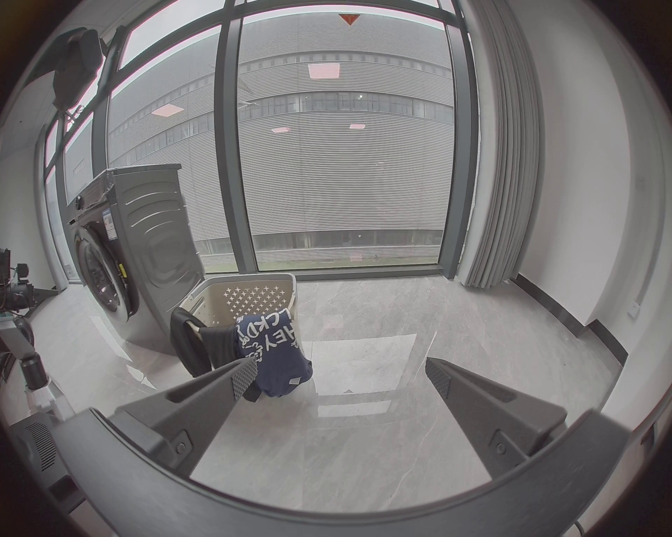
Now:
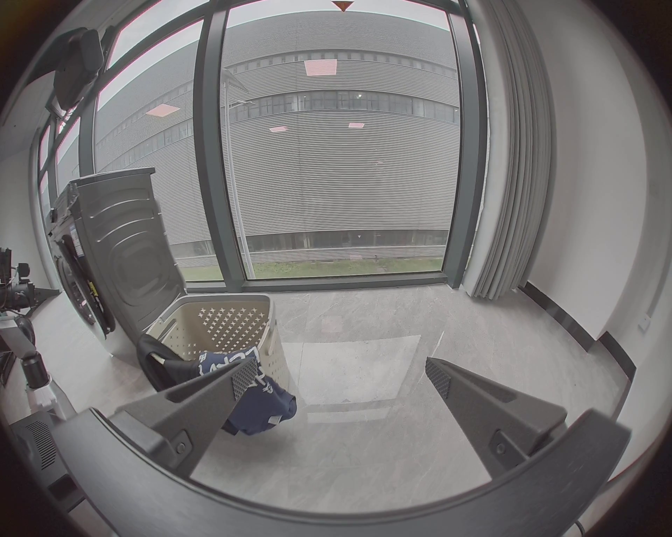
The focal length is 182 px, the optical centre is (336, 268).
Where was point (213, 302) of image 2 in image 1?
[239, 282]
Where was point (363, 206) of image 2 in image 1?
[366, 203]
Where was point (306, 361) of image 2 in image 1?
[317, 338]
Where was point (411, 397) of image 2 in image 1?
[411, 367]
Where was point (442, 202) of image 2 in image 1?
[438, 202]
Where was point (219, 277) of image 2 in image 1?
[233, 268]
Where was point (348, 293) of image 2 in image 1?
[352, 282]
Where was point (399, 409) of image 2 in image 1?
[401, 376]
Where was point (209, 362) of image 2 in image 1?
[246, 322]
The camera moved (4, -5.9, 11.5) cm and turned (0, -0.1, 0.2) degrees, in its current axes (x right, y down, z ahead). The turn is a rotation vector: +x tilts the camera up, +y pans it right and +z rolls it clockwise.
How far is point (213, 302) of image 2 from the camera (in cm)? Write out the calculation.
Same point in image 1: (239, 282)
Lens distortion: too large to triangulate
Depth: about 53.0 cm
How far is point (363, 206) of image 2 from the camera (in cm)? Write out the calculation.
Same point in image 1: (366, 203)
Lens distortion: small
With the camera's turn undone = (366, 203) rotated by (0, 0.1, -0.2) degrees = (366, 203)
Parallax in x = 366 - 363 = 3 px, too small to triangulate
Depth: about 102.3 cm
